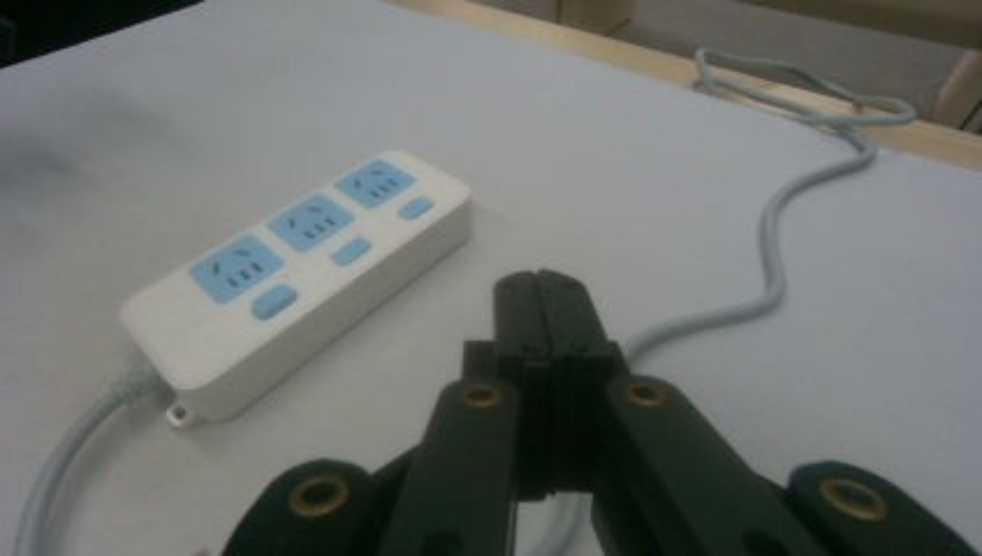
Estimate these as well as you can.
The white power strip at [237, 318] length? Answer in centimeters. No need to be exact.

16cm

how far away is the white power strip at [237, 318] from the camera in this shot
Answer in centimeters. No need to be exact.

21cm

